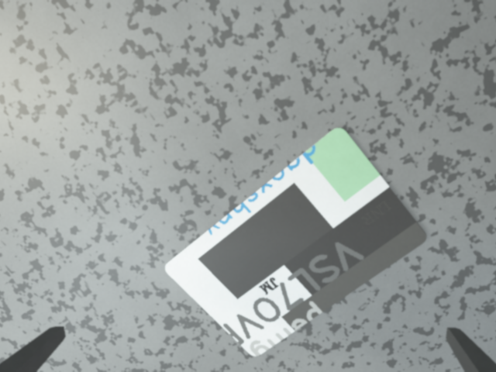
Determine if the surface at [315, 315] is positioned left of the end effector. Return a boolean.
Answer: false
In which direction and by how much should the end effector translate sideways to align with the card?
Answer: right: 1.2 centimeters
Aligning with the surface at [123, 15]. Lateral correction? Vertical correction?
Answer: left: 4.3 centimeters and up: 8.9 centimeters
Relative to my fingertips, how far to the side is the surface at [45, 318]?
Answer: left: 9.0 centimeters
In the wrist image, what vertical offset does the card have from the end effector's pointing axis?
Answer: up: 1.0 centimeters
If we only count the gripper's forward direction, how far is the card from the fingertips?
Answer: approximately 3.6 centimeters
